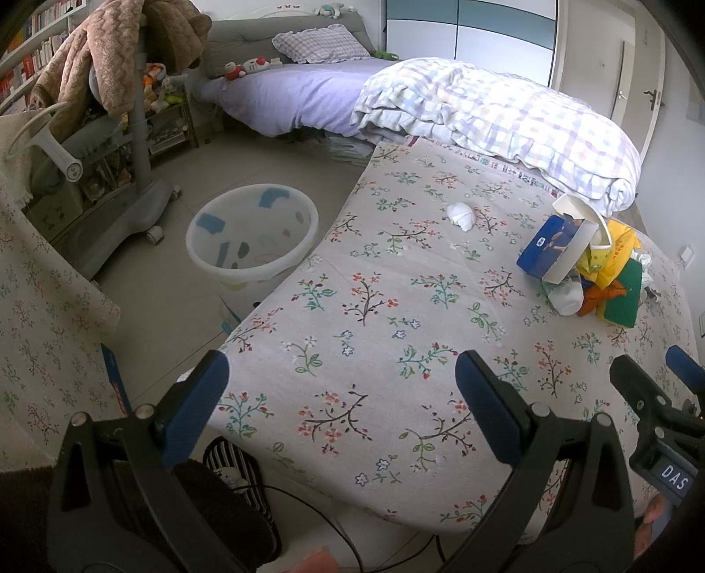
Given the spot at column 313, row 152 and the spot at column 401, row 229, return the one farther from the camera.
The spot at column 313, row 152
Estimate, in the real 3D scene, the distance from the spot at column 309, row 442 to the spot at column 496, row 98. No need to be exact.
~666 mm
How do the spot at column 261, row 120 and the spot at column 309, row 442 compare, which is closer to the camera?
The spot at column 309, row 442
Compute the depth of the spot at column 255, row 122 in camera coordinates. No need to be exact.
~1089 mm
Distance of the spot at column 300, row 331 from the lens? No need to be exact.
~230 mm
